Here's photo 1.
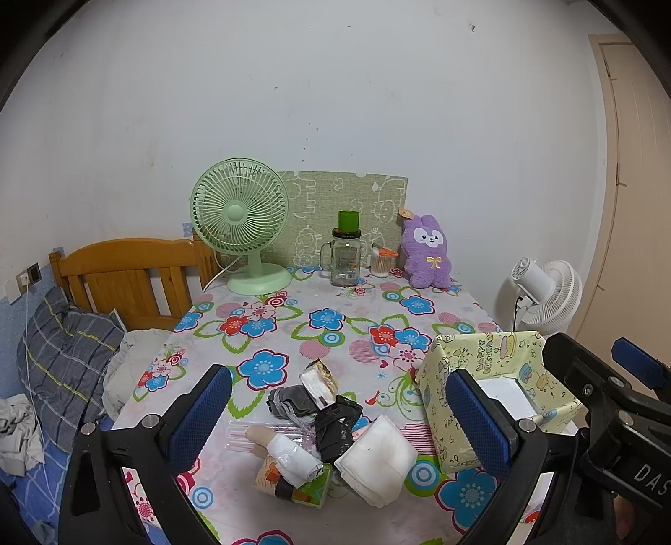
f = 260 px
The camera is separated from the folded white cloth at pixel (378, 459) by 0.217 m.
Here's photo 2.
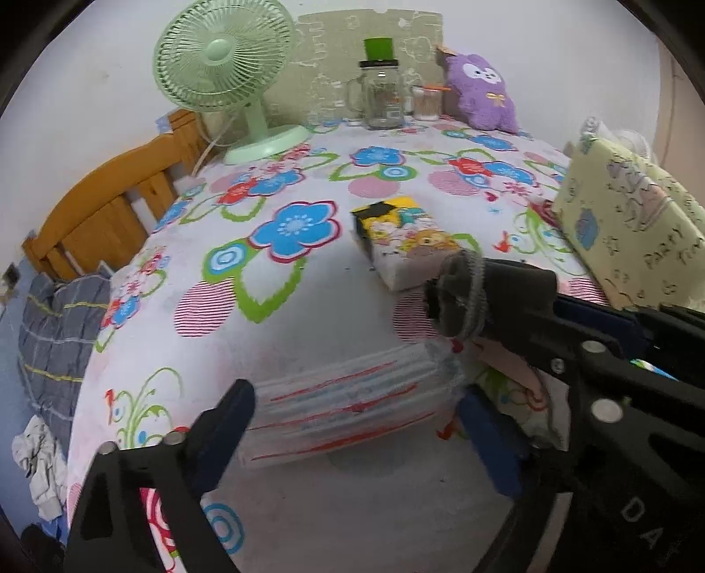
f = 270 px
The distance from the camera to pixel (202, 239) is 0.243 m.
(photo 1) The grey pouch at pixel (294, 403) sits 0.282 m from the camera.
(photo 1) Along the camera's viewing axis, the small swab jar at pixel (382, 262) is 0.707 m out.
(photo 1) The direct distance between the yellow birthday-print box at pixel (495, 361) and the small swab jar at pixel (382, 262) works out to 0.438 m.
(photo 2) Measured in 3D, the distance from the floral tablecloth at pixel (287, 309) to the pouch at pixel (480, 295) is 0.117 m.
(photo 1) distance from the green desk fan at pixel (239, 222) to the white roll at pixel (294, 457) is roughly 0.433 m
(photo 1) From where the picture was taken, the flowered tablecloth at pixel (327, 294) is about 0.621 m away.
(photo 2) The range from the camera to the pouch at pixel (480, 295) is 0.098 m.
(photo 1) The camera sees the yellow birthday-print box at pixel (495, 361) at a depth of 0.328 m.
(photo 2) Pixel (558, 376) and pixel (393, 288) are 0.110 m apart.
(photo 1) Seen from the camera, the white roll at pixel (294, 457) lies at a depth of 0.219 m.
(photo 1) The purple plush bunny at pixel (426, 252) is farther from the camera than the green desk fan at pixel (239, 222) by 0.174 m.
